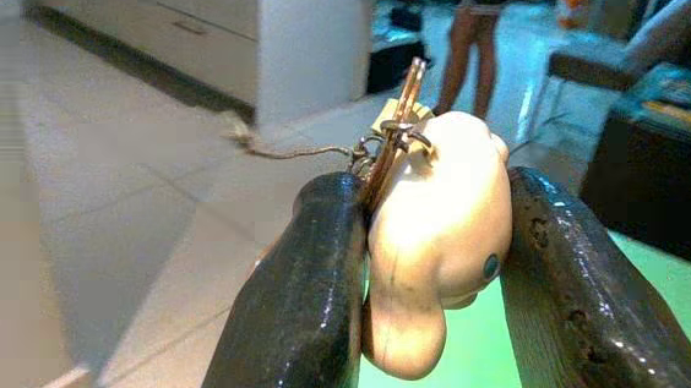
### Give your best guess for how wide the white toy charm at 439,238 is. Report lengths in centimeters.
2.1 centimeters

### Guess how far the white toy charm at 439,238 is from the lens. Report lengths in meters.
0.074 meters

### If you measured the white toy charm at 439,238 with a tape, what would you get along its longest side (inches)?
1.7 inches

